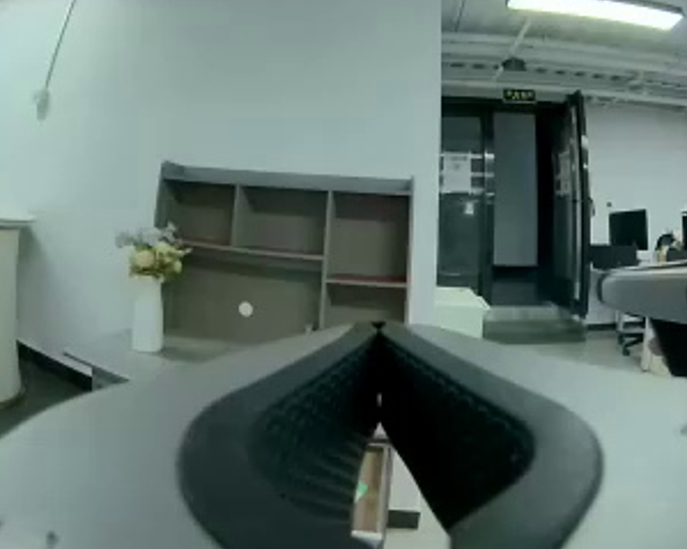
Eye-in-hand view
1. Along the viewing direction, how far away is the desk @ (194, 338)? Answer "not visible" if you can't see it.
The camera is separated from the desk @ (194, 338) by 4.2ft.
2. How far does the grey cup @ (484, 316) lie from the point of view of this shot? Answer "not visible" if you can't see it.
not visible
